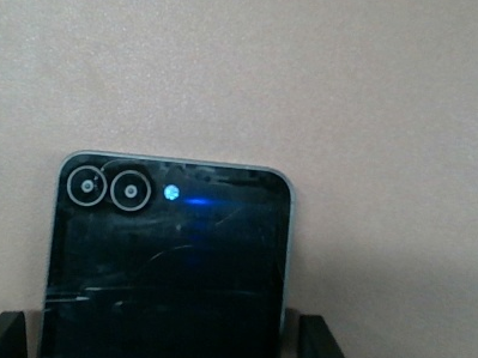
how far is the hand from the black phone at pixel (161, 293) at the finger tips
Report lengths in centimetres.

2.8 centimetres

